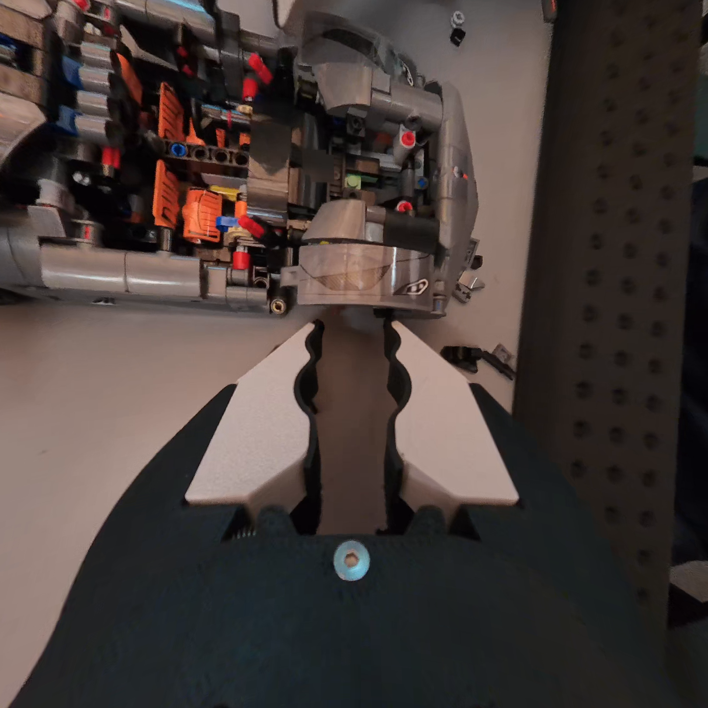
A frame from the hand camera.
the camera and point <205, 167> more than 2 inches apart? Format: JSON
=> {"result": true}
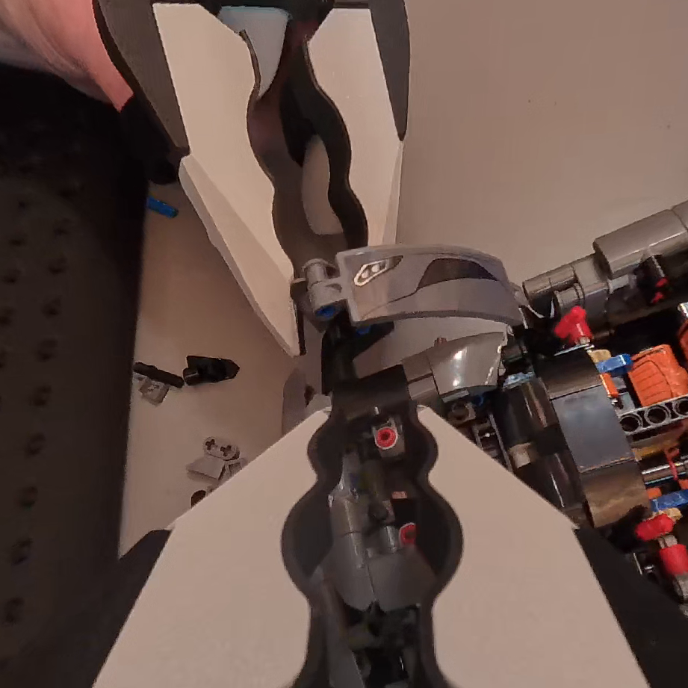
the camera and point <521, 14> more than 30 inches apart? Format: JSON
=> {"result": false}
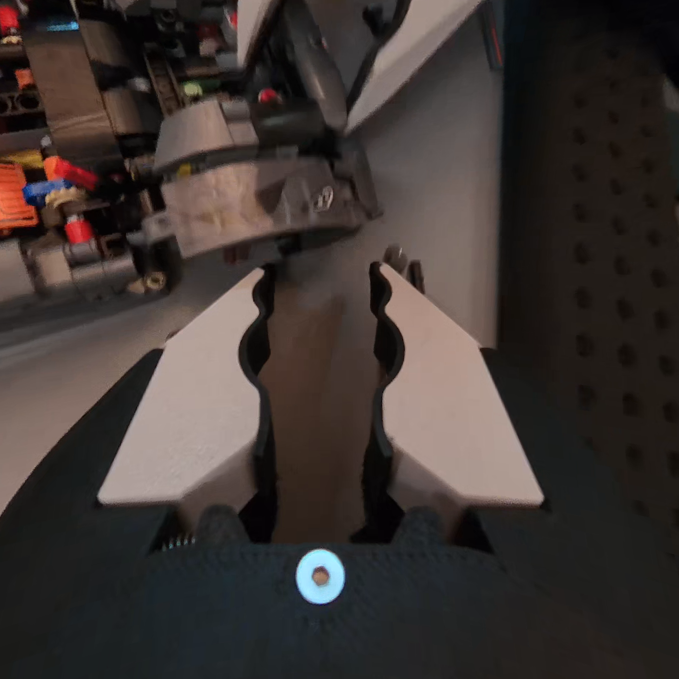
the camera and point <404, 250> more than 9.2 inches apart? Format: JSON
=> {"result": false}
